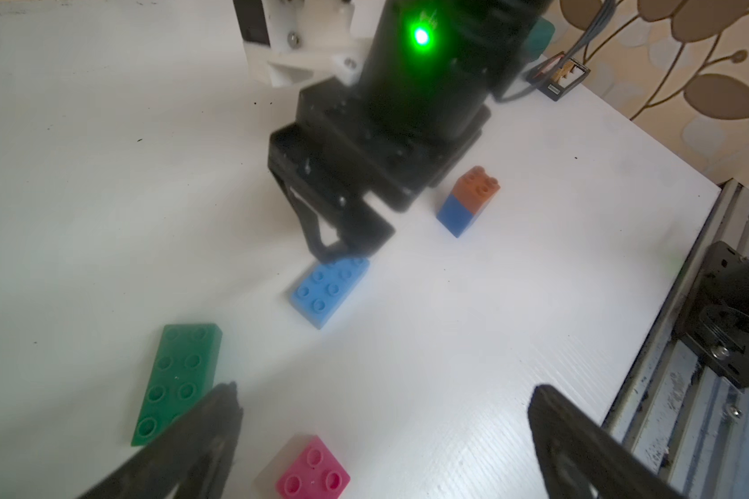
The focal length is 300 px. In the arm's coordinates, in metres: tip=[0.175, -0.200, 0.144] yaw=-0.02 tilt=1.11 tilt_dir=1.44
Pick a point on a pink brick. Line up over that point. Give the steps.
Pink brick: pixel (313, 471)
Where the gripper would land: (340, 432)
Error right in the picture ≈ -0.016 m
Error up in the picture ≈ -0.019 m
Picture right, in the arm's axes = (cos(yaw), sin(yaw)) = (cos(-0.02), sin(-0.02)) = (1.000, -0.020)
Picture up, in the arm's axes = (-sin(yaw), cos(yaw)) = (0.020, 1.000)
Move = error right × picture right + error up × picture up = -0.016 × (1.000, -0.020) + (-0.019) × (0.020, 1.000) = (-0.016, -0.019) m
Target = tip + move = (0.175, -0.200) + (-0.016, -0.019) = (0.159, -0.219) m
Distance to move = √((-0.016)² + (-0.019)²) = 0.025 m
Already lined up (within 0.02 m)? 0.025 ≥ 0.02, so no
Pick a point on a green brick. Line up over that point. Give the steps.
Green brick: pixel (176, 381)
Where the gripper would land: (340, 432)
Error right in the picture ≈ -0.103 m
Error up in the picture ≈ 0.022 m
Picture right, in the arm's axes = (cos(yaw), sin(yaw)) = (cos(-0.02), sin(-0.02)) = (1.000, -0.020)
Picture up, in the arm's axes = (-sin(yaw), cos(yaw)) = (0.020, 1.000)
Move = error right × picture right + error up × picture up = -0.103 × (1.000, -0.020) + 0.022 × (0.020, 1.000) = (-0.103, 0.024) m
Target = tip + move = (0.175, -0.200) + (-0.103, 0.024) = (0.072, -0.176) m
Distance to move = √((-0.103)² + 0.024²) = 0.106 m
Already lined up (within 0.02 m)? 0.106 ≥ 0.02, so no
